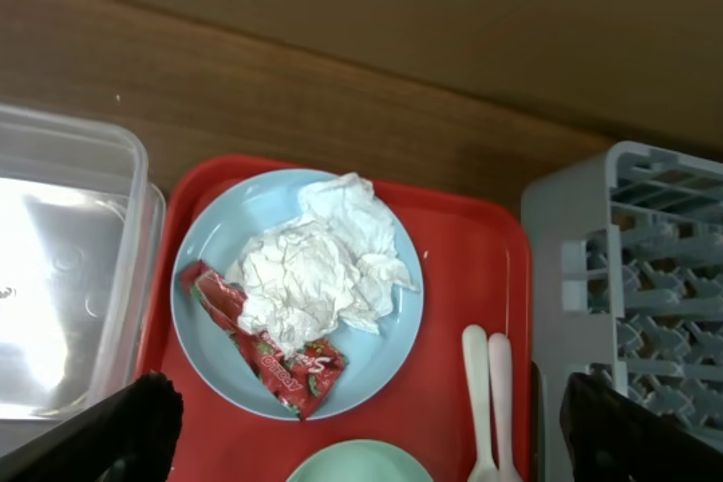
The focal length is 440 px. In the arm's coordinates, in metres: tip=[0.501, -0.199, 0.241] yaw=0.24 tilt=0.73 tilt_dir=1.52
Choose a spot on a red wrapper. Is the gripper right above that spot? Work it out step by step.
Red wrapper: at (293, 368)
Going straight down, the gripper lands at: (289, 362)
Error right in the picture ≈ 0.003 m
Error up in the picture ≈ -0.004 m
Picture right, in the arm's axes = (cos(yaw), sin(yaw)) = (cos(0.24), sin(0.24)) = (0.971, 0.238)
Picture up, in the arm's axes = (-sin(yaw), cos(yaw)) = (-0.238, 0.971)
Move = error right * picture right + error up * picture up = 0.003 * (0.971, 0.238) + (-0.004) * (-0.238, 0.971) = (0.004, -0.003) m
New position = tip + move = (0.501, -0.199) + (0.004, -0.003) = (0.505, -0.202) m
Distance to move = sqrt(0.004^2 + (-0.003)^2) = 0.005 m
Lined up (within 0.02 m)? 0.005 < 0.02, so yes
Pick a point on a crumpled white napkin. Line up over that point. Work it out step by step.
Crumpled white napkin: at (304, 268)
Going straight down, the gripper lands at: (289, 362)
Error right in the picture ≈ 0.008 m
Error up in the picture ≈ 0.071 m
Picture right, in the arm's axes = (cos(yaw), sin(yaw)) = (cos(0.24), sin(0.24)) = (0.971, 0.238)
Picture up, in the arm's axes = (-sin(yaw), cos(yaw)) = (-0.238, 0.971)
Move = error right * picture right + error up * picture up = 0.008 * (0.971, 0.238) + 0.071 * (-0.238, 0.971) = (-0.009, 0.071) m
New position = tip + move = (0.501, -0.199) + (-0.009, 0.071) = (0.492, -0.128) m
Distance to move = sqrt((-0.009)^2 + 0.071^2) = 0.072 m
Lined up already (within 0.02 m)? 0.072 >= 0.02, so no
